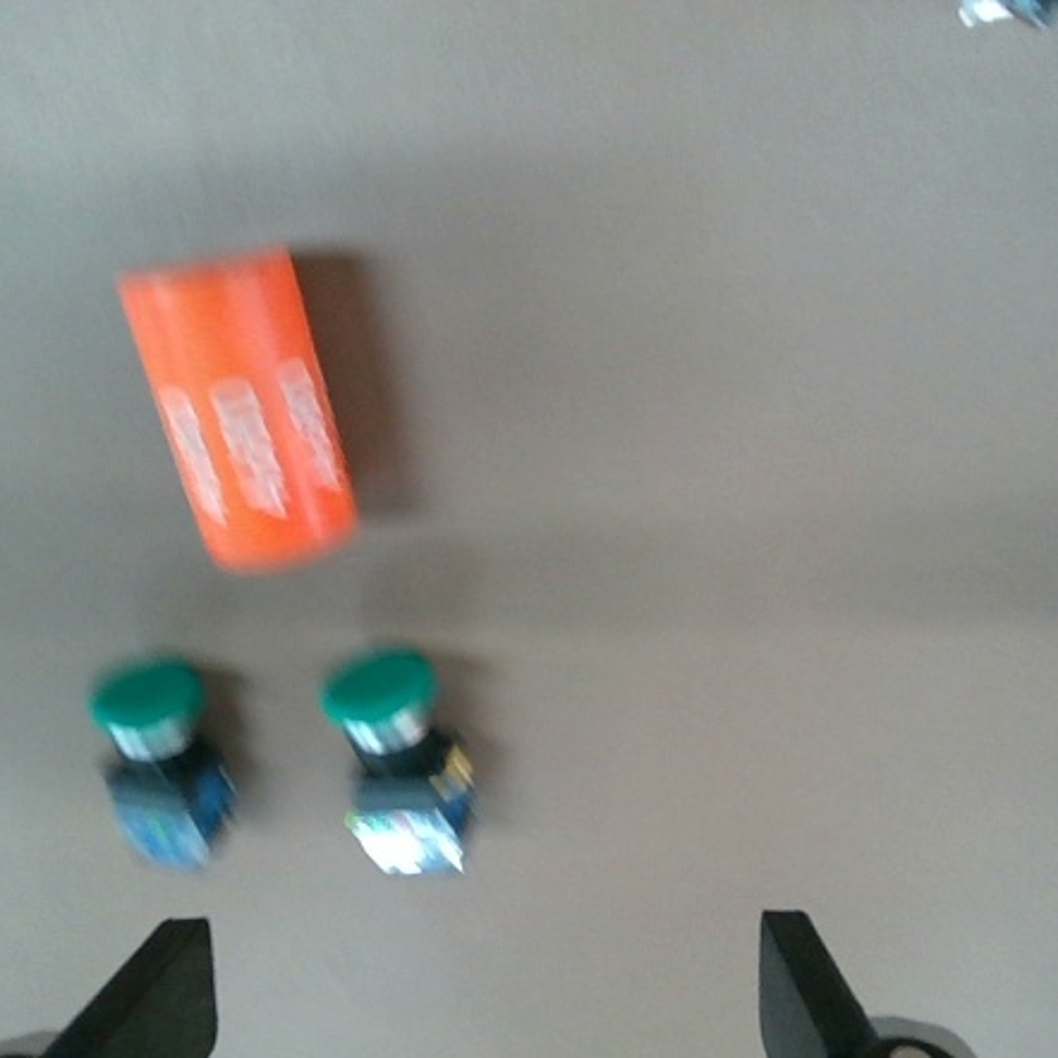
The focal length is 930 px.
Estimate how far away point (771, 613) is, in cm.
29.4
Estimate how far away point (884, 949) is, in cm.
35.1
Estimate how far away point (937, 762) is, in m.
0.309
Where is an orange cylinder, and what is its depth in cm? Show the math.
Pixel: (221, 324)
Edge pixels: (166, 430), (323, 388)
Size in the image = √((323 - 166)² + (430 - 388)²) = 163 px
True size ≈ 4.5 cm
Depth = focal length × true size / size in the image = 930 × 4.5 / 163 = 25.7 cm
